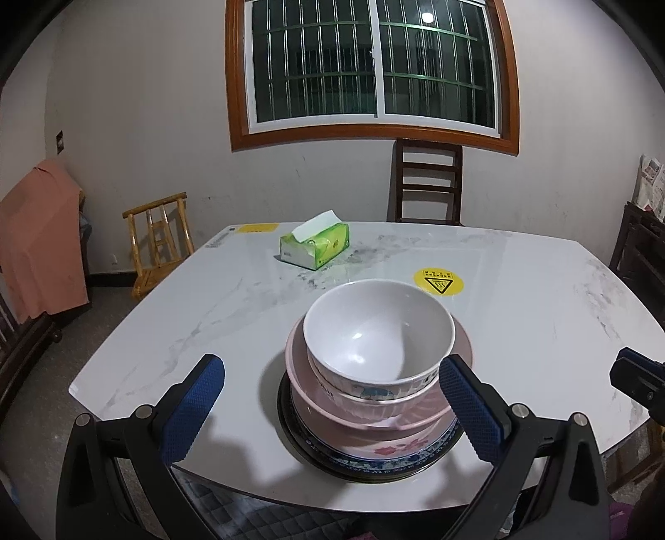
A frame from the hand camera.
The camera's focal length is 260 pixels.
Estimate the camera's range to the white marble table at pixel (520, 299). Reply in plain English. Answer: Around 39.9 centimetres.
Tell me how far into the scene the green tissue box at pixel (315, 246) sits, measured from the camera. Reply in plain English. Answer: It's about 50.7 centimetres away.
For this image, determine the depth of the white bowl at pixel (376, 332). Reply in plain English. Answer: 24.2 centimetres.
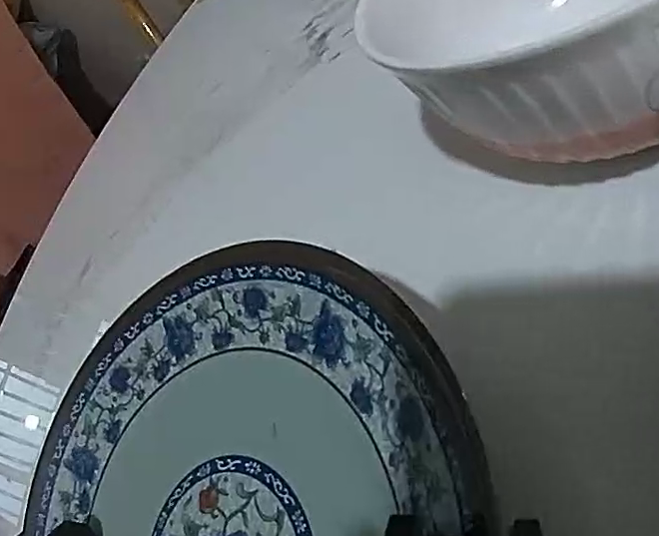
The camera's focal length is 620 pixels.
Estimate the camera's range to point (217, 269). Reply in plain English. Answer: Around 16.1 centimetres.
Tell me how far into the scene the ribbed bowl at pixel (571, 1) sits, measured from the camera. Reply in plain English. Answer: It's about 19.6 centimetres away.
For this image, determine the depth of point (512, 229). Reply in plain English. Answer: 15.7 centimetres.
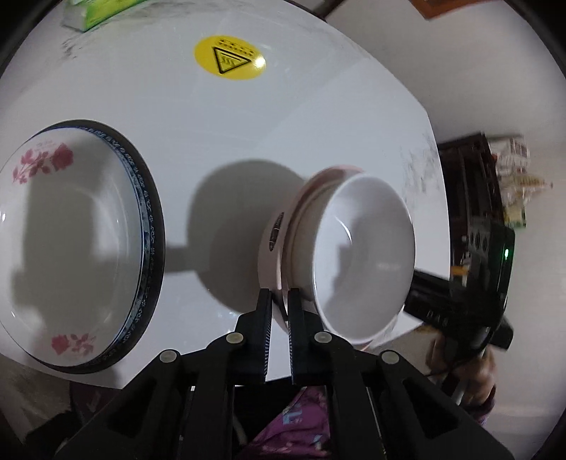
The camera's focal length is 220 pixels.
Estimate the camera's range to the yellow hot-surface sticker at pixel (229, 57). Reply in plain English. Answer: Around 20.0 centimetres.
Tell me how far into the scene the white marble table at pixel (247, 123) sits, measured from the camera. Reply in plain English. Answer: It's about 21.0 centimetres away.
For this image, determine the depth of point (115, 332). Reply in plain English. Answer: 11.1 centimetres.
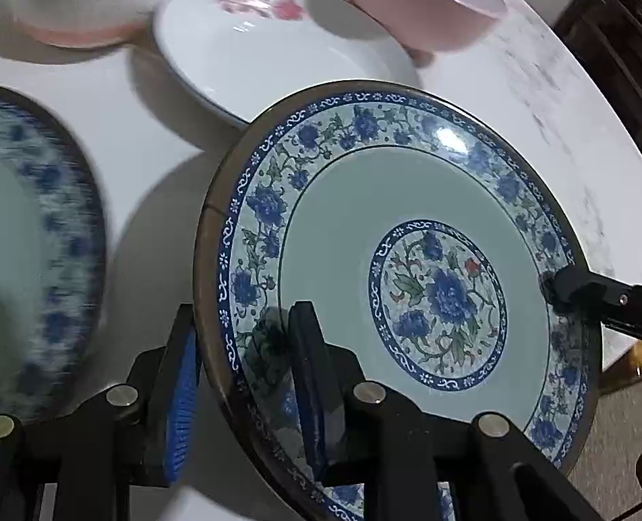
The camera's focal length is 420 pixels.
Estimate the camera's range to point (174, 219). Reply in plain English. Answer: Around 18.1 centimetres.
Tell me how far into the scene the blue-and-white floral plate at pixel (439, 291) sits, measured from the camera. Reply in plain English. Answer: It's about 16.8 centimetres away.
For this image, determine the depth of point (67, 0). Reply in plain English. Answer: 14.6 centimetres.
